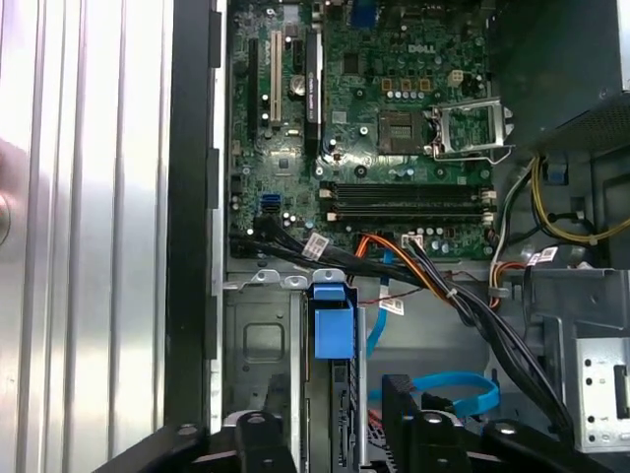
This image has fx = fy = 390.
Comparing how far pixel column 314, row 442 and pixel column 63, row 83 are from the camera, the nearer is pixel column 314, row 442.
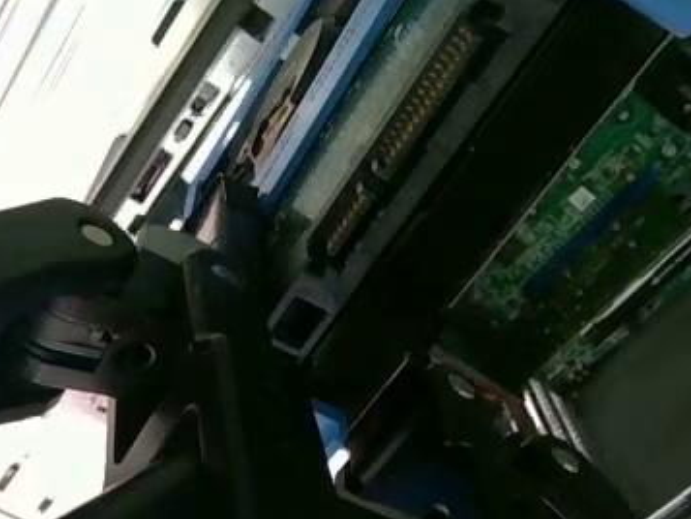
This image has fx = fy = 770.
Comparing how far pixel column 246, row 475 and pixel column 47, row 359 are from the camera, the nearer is pixel column 246, row 475.
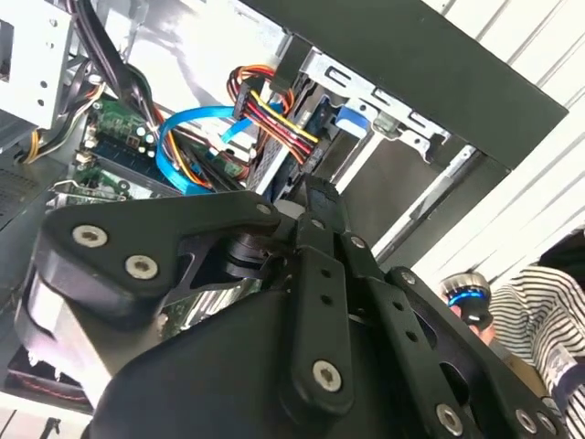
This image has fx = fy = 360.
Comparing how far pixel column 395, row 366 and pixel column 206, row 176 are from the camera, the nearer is pixel column 395, row 366.
